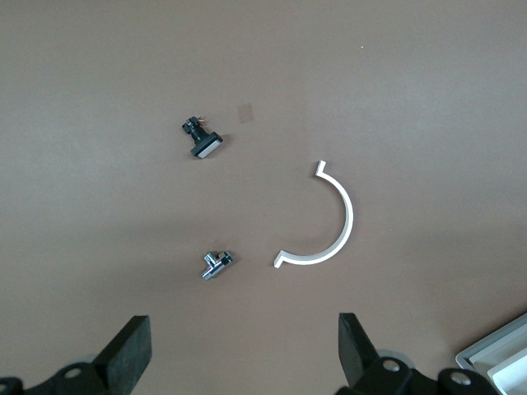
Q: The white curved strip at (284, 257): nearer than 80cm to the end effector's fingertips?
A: yep
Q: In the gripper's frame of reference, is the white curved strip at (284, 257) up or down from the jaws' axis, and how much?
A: 6.7cm down
